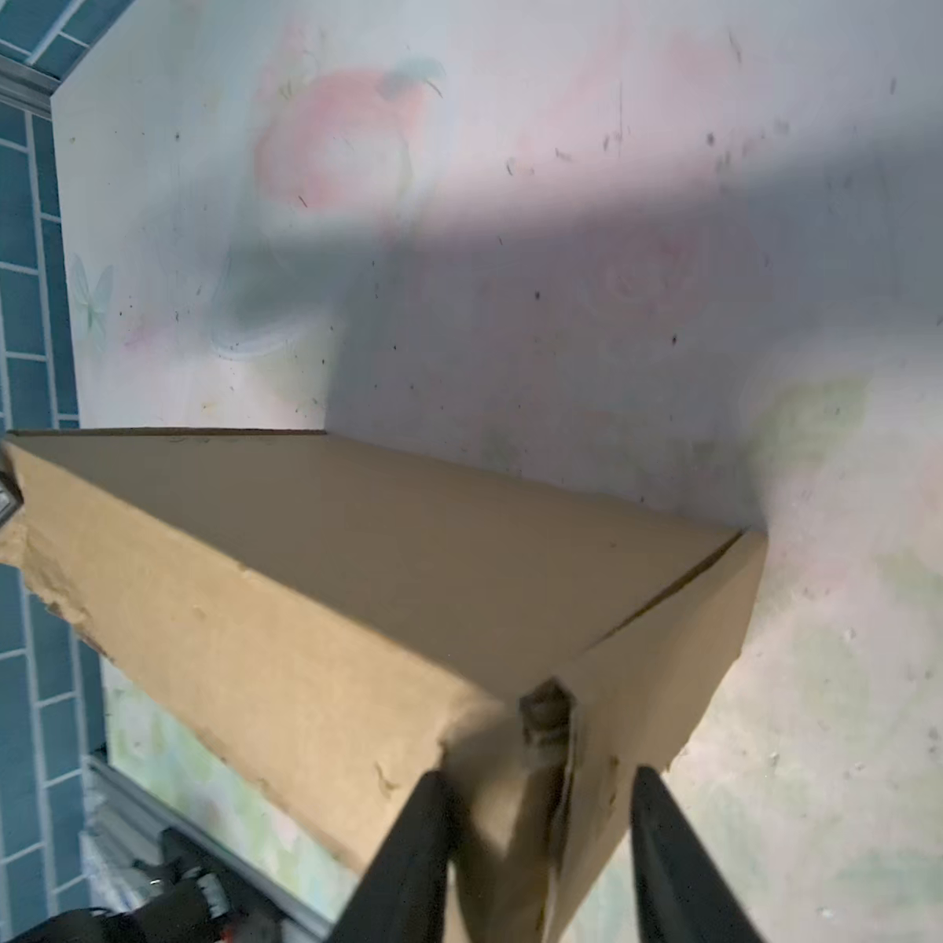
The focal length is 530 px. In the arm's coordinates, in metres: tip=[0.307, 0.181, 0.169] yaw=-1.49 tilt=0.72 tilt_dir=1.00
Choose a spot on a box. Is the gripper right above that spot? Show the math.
Box: pixel (377, 614)
Going straight down, the gripper lands at: (529, 798)
Offset right in the image ~ -0.031 m
Offset up in the image ~ 0.028 m
Image right, in the arm's axes = (cos(yaw), sin(yaw)) = (cos(-1.49), sin(-1.49)) = (0.081, -0.997)
Image up, in the arm's axes = (-sin(yaw), cos(yaw)) = (0.997, 0.081)
Move = offset right * image right + offset up * image up = -0.031 * (0.081, -0.997) + 0.028 * (0.997, 0.081) = (0.025, 0.033) m
New position = tip + move = (0.307, 0.181) + (0.025, 0.033) = (0.332, 0.214) m
Length of the move = sqrt(0.025**2 + 0.033**2) = 0.041 m
Lined up (within 0.02 m)? 0.041 >= 0.02, so no
